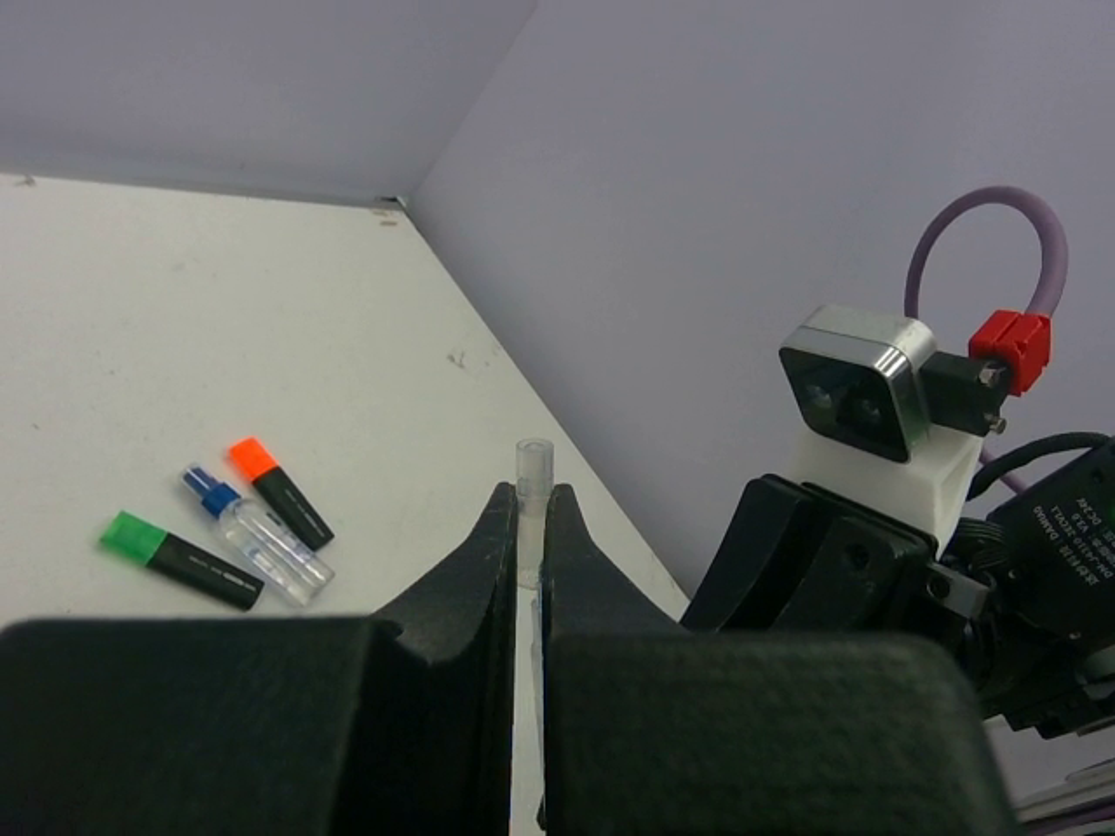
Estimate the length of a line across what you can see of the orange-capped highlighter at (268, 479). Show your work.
True span ≈ 10.5 cm
Endpoints: (238, 443), (323, 544)
Span in pixels = sqrt((323 - 238)^2 + (544 - 443)^2) = 132 px
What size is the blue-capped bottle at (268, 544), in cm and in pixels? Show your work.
True span ≈ 12.9 cm
Endpoints: (187, 468), (318, 592)
Span in pixels = sqrt((318 - 187)^2 + (592 - 468)^2) = 180 px
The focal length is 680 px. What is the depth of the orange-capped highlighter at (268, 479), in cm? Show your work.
Distance from the camera = focal length * true span / span in pixels = 680 * 10.5 / 132 = 54.1 cm
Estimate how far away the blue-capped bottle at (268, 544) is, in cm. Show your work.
Distance from the camera = focal length * true span / span in pixels = 680 * 12.9 / 180 = 48.7 cm
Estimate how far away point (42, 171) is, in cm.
60.0
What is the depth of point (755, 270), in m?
0.746
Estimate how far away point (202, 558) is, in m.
0.457
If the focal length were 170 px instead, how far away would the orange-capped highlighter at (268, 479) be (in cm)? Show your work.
Distance from the camera = focal length * true span / span in pixels = 170 * 10.5 / 132 = 13.5 cm
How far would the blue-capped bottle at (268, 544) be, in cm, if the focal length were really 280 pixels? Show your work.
Distance from the camera = focal length * true span / span in pixels = 280 * 12.9 / 180 = 20.1 cm
